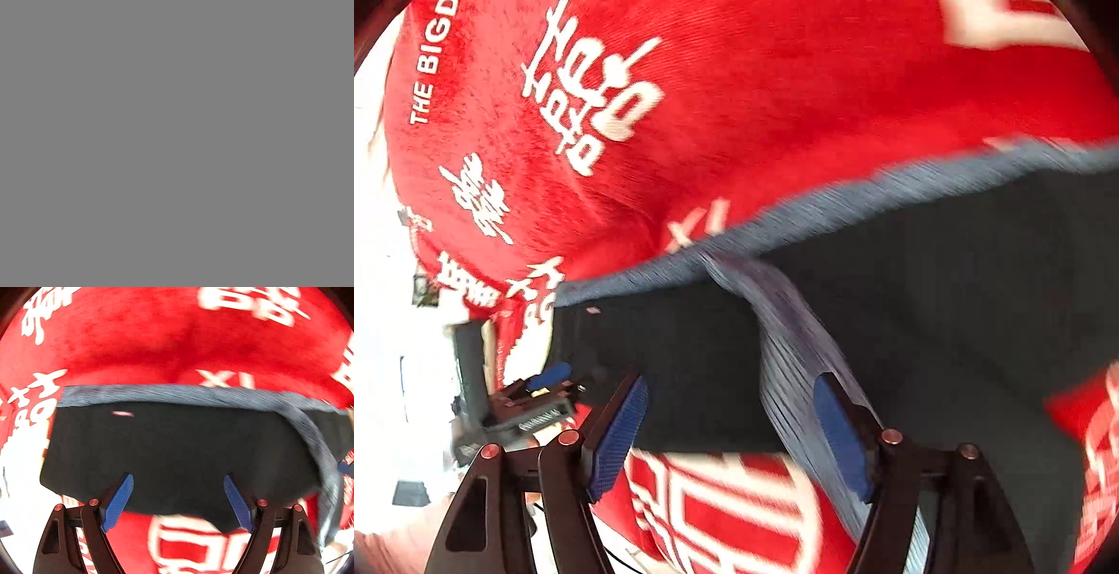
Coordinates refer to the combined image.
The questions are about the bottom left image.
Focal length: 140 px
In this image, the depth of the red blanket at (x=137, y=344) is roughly 17.0 centimetres.
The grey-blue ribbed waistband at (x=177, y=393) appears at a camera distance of 19.5 centimetres.
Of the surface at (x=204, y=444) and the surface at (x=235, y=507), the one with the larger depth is the surface at (x=204, y=444).
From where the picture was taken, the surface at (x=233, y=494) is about 9.2 centimetres away.
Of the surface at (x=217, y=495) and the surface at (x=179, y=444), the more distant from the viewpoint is the surface at (x=179, y=444).
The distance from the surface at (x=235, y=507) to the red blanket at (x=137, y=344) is 23.8 centimetres.
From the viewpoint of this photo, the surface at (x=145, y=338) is 15.9 centimetres away.
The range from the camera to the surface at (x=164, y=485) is 15.8 centimetres.
